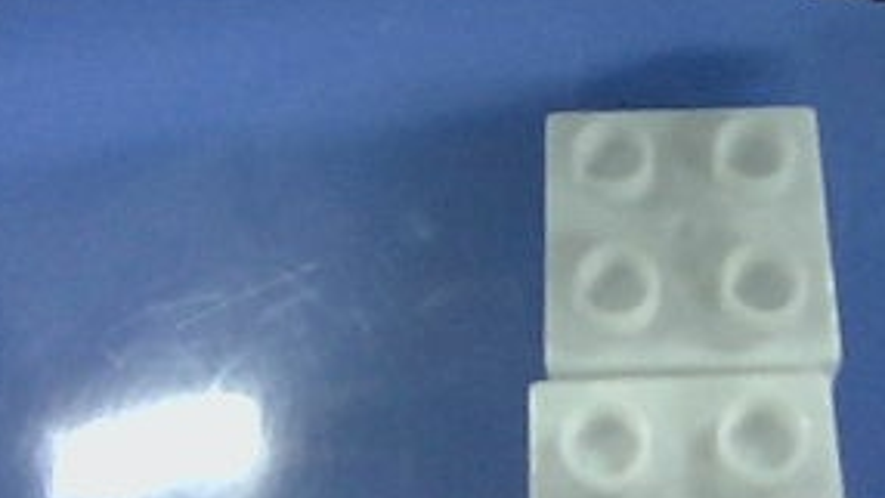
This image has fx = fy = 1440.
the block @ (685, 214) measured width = 3.1 cm
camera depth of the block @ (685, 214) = 16.1 cm
